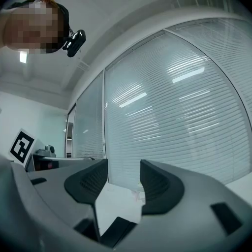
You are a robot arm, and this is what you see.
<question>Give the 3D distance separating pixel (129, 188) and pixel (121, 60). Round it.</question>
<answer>Around 141 cm.</answer>
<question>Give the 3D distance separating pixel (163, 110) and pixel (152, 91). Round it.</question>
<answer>Around 17 cm.</answer>
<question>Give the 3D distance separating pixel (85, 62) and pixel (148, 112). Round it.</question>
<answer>Around 228 cm.</answer>
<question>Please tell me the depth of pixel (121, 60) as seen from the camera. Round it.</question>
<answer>Maybe 82 cm.</answer>
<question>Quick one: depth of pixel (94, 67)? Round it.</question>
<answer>It's about 132 cm away.</answer>
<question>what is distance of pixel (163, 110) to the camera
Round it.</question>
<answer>Depth: 44 cm.</answer>
